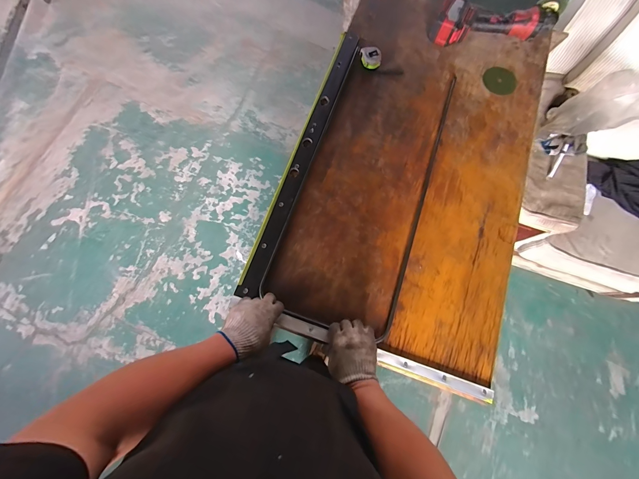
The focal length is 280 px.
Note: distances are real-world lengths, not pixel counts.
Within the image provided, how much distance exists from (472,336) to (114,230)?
65.88 inches

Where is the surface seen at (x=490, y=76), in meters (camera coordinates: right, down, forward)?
(0.537, -0.511, 0.866)

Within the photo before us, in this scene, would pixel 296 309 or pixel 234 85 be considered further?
pixel 234 85

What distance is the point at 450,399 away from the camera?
133.8 cm

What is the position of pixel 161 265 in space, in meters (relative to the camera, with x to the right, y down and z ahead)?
(-0.810, 0.134, 1.420)

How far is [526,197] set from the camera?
1005 mm

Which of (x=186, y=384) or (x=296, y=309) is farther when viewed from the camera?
(x=296, y=309)

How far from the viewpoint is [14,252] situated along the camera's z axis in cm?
141.7

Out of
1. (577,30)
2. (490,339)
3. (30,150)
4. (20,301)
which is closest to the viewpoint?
(490,339)

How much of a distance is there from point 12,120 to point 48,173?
45.1 centimetres

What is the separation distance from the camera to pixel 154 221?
1489mm

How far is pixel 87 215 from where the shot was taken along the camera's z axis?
1.47m

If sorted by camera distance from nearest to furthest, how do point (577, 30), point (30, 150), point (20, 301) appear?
point (577, 30) < point (20, 301) < point (30, 150)

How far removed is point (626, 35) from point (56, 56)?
2878 millimetres

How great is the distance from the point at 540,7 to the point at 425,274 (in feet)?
2.90

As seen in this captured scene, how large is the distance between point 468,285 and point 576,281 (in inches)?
44.53

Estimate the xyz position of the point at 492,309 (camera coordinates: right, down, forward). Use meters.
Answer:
(0.428, 0.173, 0.685)

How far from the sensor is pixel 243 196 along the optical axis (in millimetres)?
1547

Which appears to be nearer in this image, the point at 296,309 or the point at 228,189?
the point at 296,309

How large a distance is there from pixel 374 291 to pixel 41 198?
1823 mm

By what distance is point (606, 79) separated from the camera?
88.7 centimetres

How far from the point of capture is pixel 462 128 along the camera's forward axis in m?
0.82

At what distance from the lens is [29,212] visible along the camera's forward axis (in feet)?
4.78
